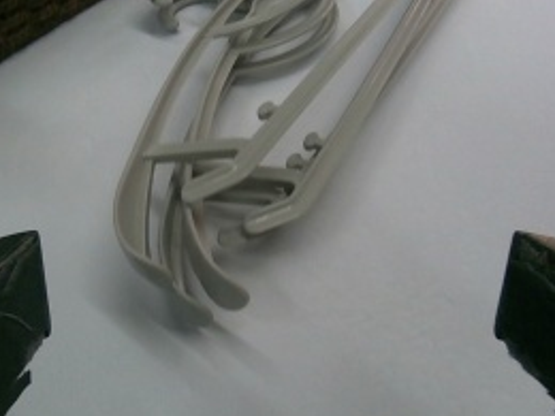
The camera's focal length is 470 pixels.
> Could you check if the point at (511,304) is closer to the camera than 9 inches?
Yes
> Give an estimate of the distance between the point at (227,5) and the point at (457,28).
6.1 inches
> Depth of the point at (107,212) from the viewer?
9.2 inches
> From where the camera sits, does the point at (71,400) lie nearer than the point at (62,229)?
Yes
> camera to the point at (246,382) longer than camera to the point at (227,5)?
No
> Length of the straight line joining the point at (62,229) and the point at (511,304)?
8.1 inches
